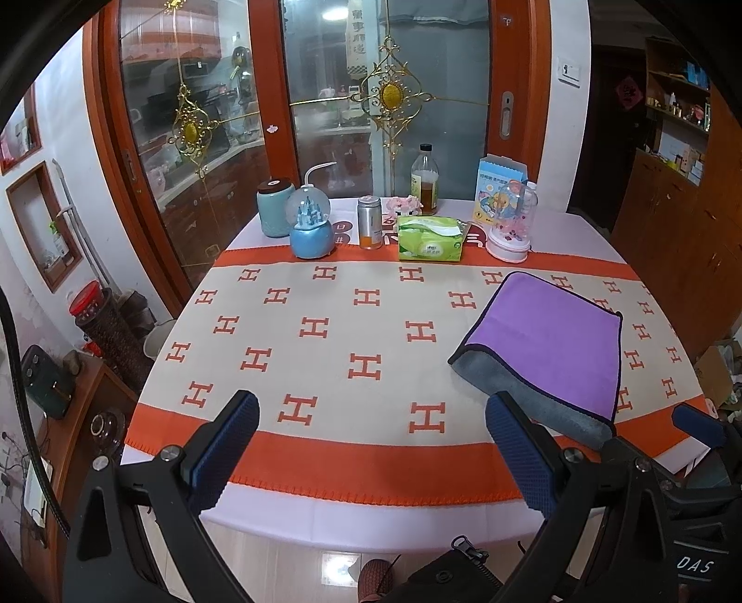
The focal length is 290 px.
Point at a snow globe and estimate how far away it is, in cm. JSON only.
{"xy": [311, 231], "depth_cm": 57.2}
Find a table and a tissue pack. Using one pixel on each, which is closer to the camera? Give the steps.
Table: at (324, 505), depth ≈ 27.5 cm
Tissue pack: at (430, 239), depth ≈ 55.1 cm
Comparison: 27.5 < 55.1
Answer: table
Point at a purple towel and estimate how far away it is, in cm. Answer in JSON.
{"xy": [551, 334], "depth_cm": 42.7}
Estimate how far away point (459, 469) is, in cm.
29.7
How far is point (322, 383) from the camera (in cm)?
39.5
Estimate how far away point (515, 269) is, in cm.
56.4
